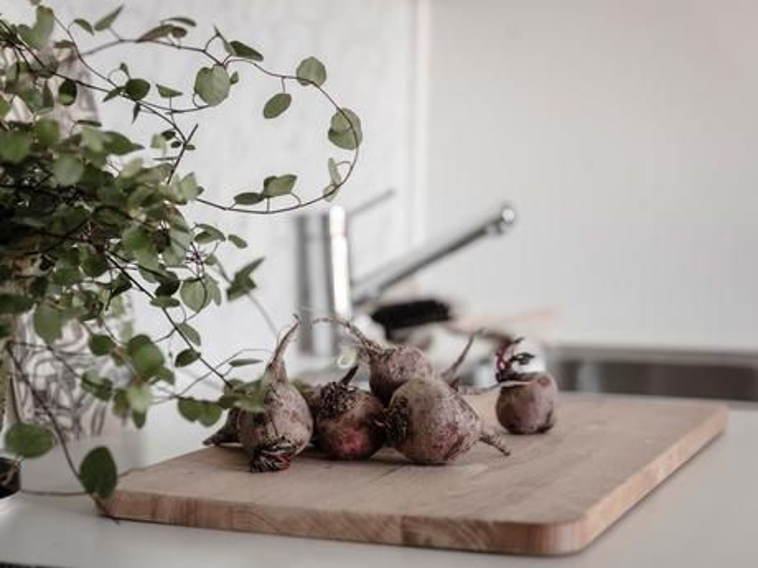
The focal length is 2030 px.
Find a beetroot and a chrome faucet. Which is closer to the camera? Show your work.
Beetroot: at (272, 419), depth ≈ 155.4 cm
Chrome faucet: at (338, 275), depth ≈ 250.4 cm
Compare the depths: 155.4 < 250.4
Closer to the camera: beetroot
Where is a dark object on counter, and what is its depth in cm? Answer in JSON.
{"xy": [411, 315], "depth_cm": 238.0}
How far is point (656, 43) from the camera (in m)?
3.012
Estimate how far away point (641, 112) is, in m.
3.029
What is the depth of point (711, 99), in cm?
298.6
